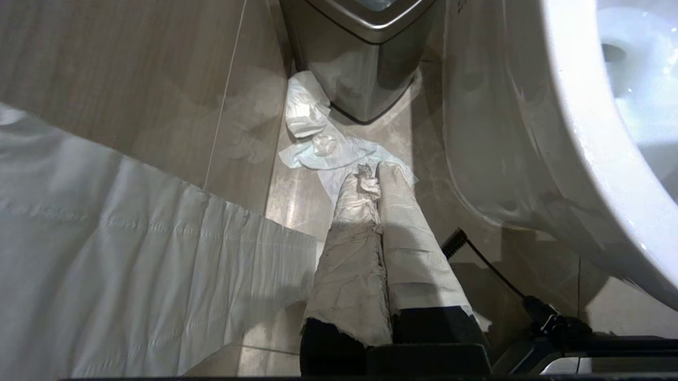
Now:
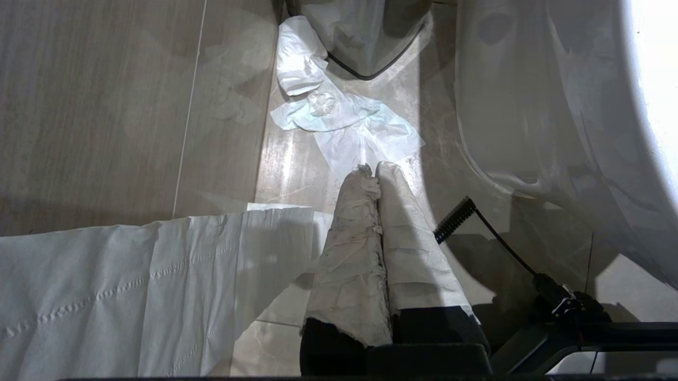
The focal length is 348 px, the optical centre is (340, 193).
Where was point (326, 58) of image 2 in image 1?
[329, 106]
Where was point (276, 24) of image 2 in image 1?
[286, 78]
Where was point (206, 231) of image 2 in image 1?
[235, 217]
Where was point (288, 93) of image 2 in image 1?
[295, 135]
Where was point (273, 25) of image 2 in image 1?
[283, 79]
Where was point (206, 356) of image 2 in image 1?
[229, 326]
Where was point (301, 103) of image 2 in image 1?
[306, 145]
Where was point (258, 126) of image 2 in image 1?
[267, 165]
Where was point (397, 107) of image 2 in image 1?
[392, 148]
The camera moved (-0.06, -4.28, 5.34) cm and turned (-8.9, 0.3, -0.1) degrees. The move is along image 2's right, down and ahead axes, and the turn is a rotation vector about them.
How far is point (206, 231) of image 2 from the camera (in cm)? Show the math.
Same point in image 1: (235, 217)
Lens distortion: small
Without the rotation = (235, 217) rotated by (8.9, -0.3, 0.1) degrees = (233, 163)
Shift in y = 163 − 231 = -68 px
Pixels from centre = 163 − 193 = -30 px
Depth = (focal length × move down − pixels from centre × move ahead) ÷ shift = (348 × (-4.28) − (-30) × 5.34) ÷ (-68) = (-1489.44 − (-160.2)) ÷ (-68) = -1329.24 ÷ (-68) = 19.5 cm
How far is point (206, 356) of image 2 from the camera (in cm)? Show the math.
Same point in image 1: (229, 326)
Lens distortion: small
Without the rotation = (229, 326) rotated by (8.9, -0.3, 0.1) degrees = (232, 267)
Shift in y = 267 − 356 = -89 px
Pixels from centre = 267 − 193 = 74 px
Depth = (focal length × move down − pixels from centre × move ahead) ÷ shift = (348 × (-4.28) − 74 × 5.34) ÷ (-89) = (-1489.44 − 395.16) ÷ (-89) = -1884.6 ÷ (-89) = 21.2 cm
